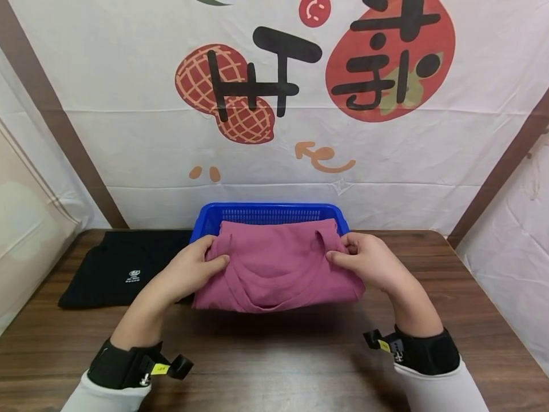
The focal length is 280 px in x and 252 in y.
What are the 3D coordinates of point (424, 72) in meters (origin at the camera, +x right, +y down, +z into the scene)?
(0.283, -0.280, 0.516)

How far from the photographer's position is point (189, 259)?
41.1 centimetres

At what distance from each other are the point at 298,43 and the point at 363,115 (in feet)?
0.658

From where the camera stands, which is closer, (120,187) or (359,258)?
(359,258)

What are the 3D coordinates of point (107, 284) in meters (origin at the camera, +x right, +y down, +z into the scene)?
(-0.361, 0.188, 0.600)

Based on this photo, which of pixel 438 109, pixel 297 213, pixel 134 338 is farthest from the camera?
pixel 297 213

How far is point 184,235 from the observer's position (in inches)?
29.38

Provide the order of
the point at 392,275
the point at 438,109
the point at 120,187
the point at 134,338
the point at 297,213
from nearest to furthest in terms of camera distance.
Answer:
the point at 134,338 < the point at 392,275 < the point at 438,109 < the point at 120,187 < the point at 297,213

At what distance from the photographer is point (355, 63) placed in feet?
1.610

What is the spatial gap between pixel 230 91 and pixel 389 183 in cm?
44.5

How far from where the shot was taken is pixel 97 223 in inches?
29.56

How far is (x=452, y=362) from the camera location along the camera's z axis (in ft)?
1.178

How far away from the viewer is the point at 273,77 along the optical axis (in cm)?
49.8

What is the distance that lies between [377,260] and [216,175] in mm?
405

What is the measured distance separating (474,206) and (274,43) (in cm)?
68.2

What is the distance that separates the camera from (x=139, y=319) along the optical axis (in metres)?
0.353

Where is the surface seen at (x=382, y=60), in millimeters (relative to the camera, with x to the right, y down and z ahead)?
(196, -291, 493)

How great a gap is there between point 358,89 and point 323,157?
171 millimetres

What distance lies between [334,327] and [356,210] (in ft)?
1.097

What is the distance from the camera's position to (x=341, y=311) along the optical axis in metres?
0.598

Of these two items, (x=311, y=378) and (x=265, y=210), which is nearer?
(x=311, y=378)

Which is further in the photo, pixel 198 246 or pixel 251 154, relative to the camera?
pixel 251 154

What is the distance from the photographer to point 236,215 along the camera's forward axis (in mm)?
721
